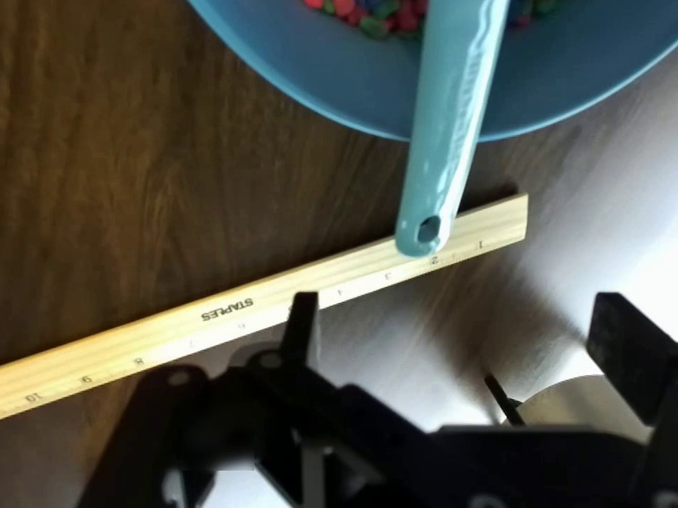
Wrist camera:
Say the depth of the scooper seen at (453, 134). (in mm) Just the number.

135

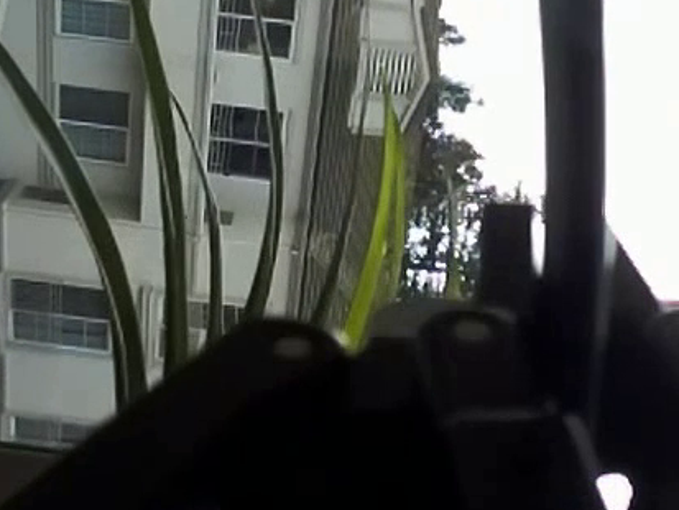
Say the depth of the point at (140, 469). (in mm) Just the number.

103

